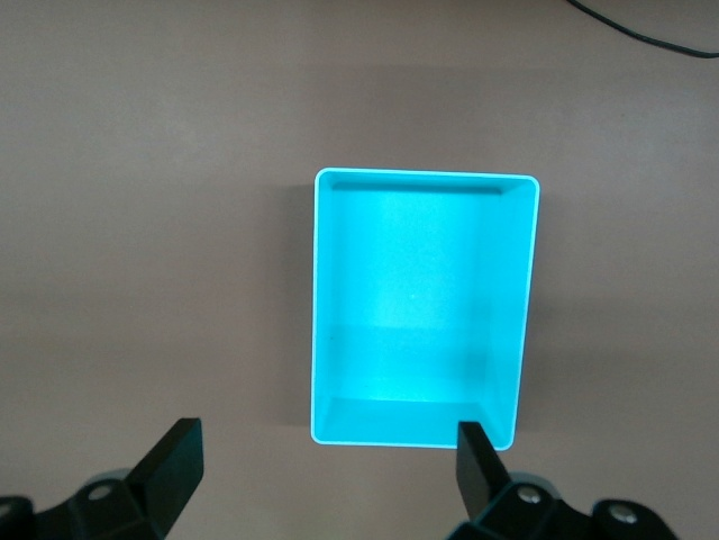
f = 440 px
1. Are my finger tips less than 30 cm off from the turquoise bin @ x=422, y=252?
No.
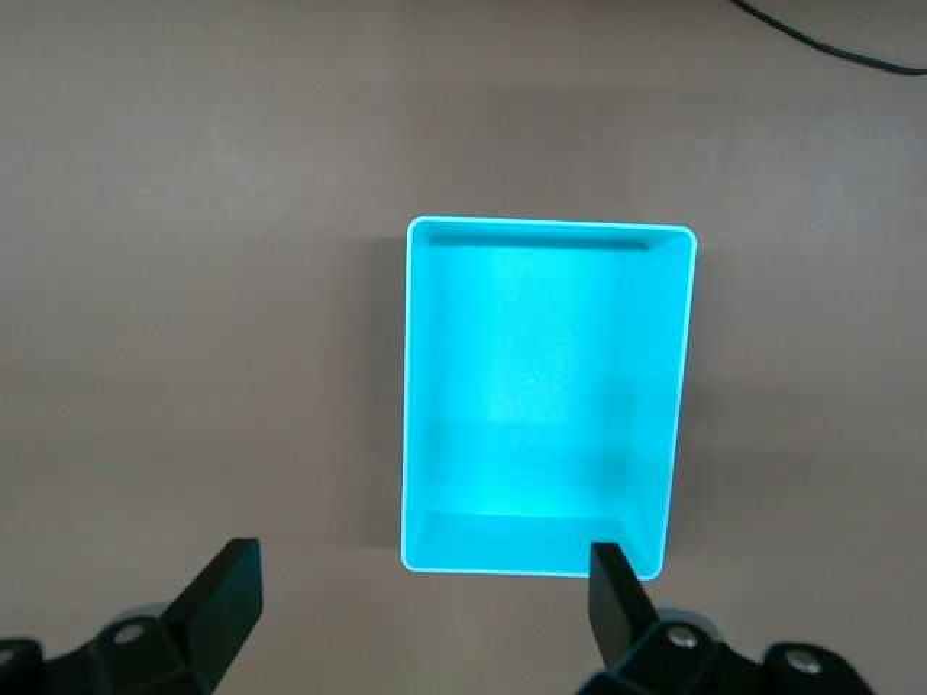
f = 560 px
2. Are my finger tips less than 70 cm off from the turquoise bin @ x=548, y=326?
Yes.
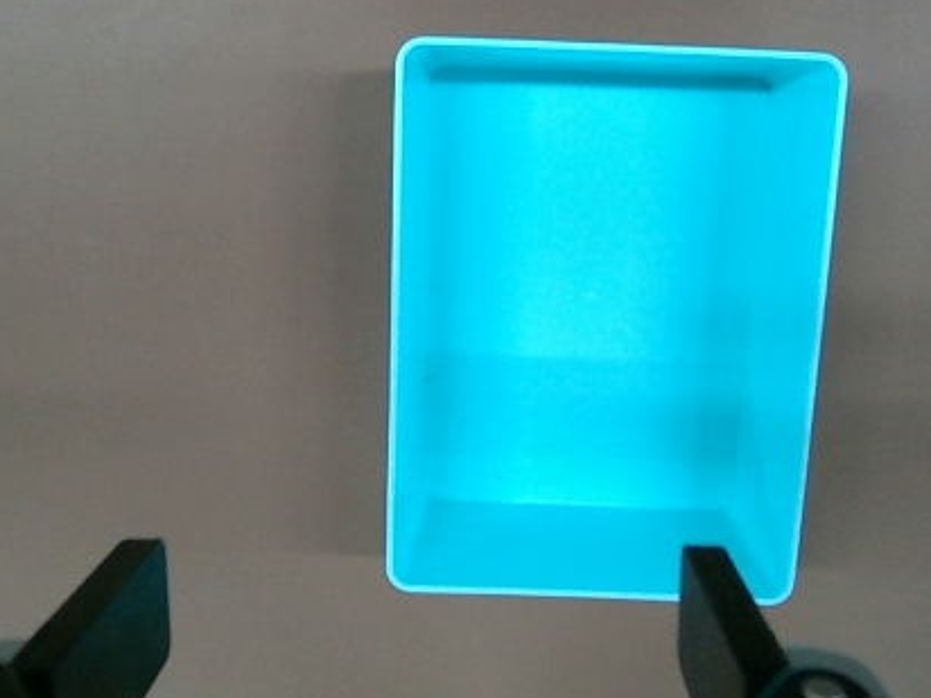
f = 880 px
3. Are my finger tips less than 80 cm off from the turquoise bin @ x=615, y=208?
Yes.
